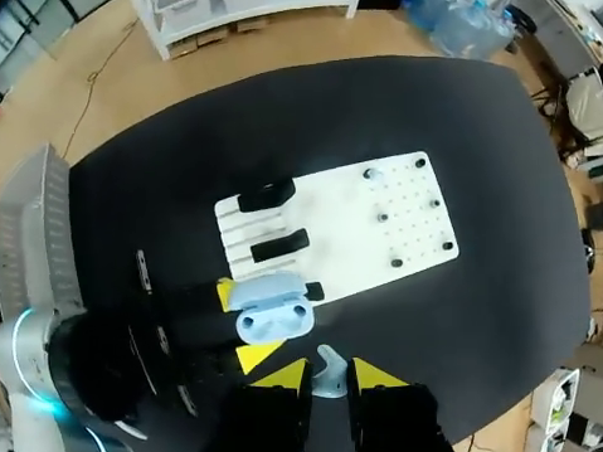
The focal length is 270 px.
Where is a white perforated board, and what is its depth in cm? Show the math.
Location: (338, 204)
Endpoints: (319, 173), (354, 292)
Apparent size = √((354 - 319)² + (292 - 173)²) = 124 px
True size ≈ 15.6 cm
Distance = focal length × true size / apparent size = 270 × 15.6 / 124 = 34.0 cm
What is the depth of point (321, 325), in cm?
32.7
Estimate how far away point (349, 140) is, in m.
0.335
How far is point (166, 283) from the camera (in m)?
0.295
